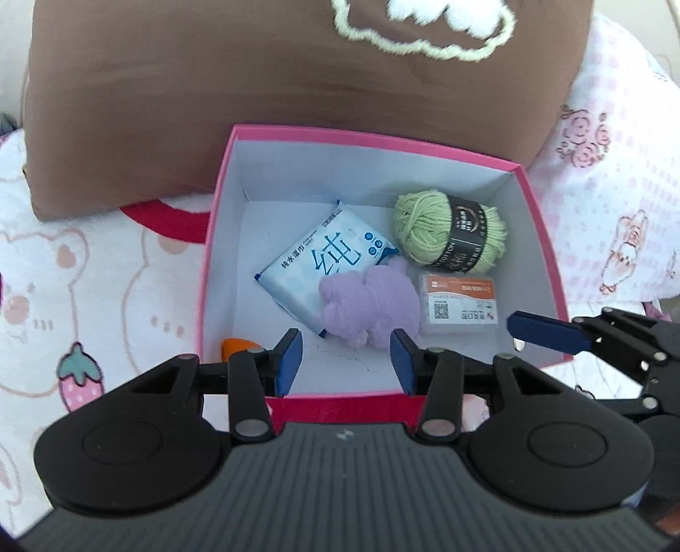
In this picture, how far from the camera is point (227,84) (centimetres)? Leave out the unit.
22.0
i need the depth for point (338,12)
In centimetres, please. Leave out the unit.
19.3
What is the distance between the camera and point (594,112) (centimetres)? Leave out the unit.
24.6
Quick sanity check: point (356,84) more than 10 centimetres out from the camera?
Yes.
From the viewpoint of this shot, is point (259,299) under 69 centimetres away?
Yes.
